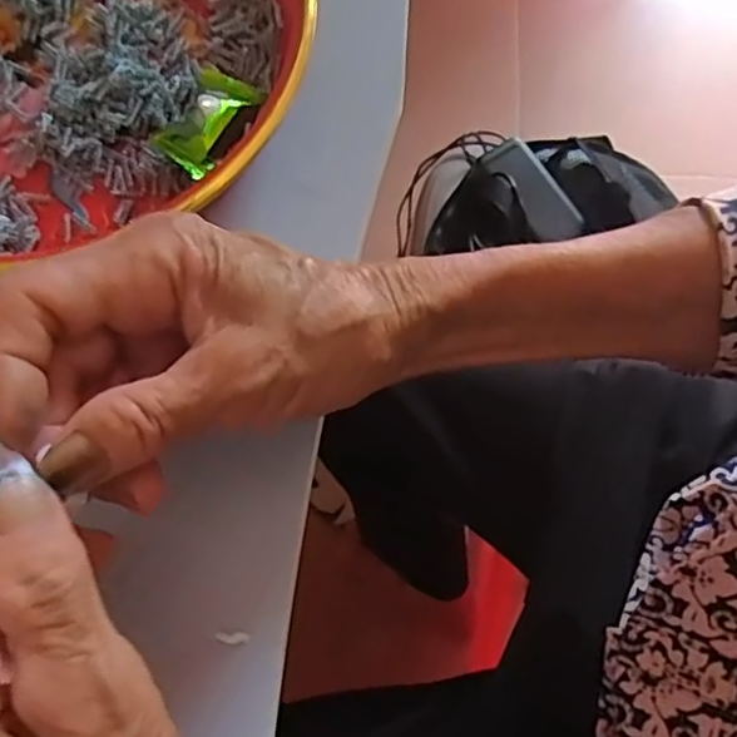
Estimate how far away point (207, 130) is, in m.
0.284
